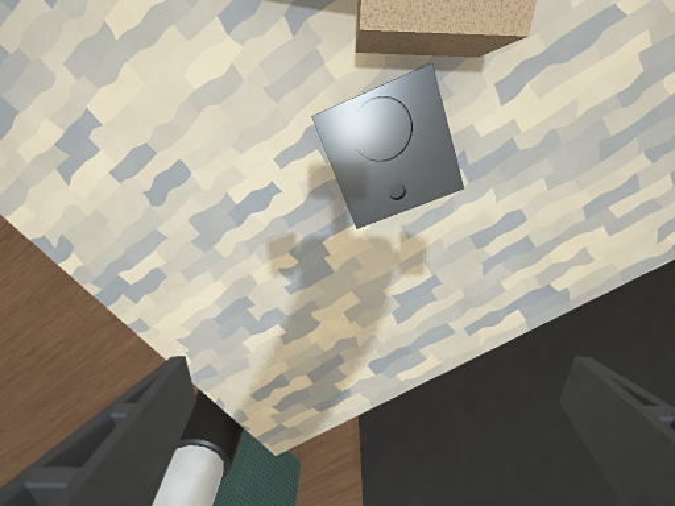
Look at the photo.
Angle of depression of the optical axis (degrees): 67°
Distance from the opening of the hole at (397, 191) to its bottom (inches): 0.4 inches
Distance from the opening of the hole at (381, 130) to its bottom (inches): 0.3 inches
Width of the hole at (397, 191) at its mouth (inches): 0.6 inches
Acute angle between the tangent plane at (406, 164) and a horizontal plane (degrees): 0°
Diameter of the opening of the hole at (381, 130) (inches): 2.0 inches
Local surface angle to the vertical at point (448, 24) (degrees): 90°
